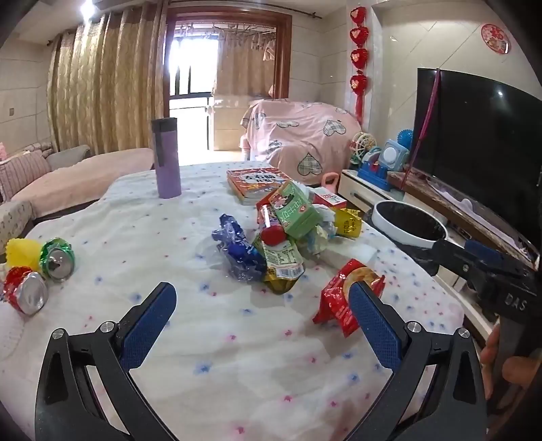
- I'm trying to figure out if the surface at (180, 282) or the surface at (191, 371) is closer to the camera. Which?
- the surface at (191, 371)
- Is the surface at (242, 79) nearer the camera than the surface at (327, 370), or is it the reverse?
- the surface at (327, 370)
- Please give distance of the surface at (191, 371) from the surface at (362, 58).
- 2.10 m
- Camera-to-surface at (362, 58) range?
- 1.21 m
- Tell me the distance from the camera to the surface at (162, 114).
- 1.85 m
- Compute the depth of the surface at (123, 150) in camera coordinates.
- 1.68 m
